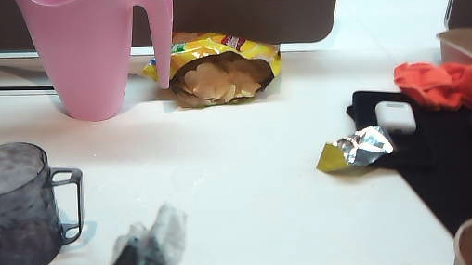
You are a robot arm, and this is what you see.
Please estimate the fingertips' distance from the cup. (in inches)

11.9

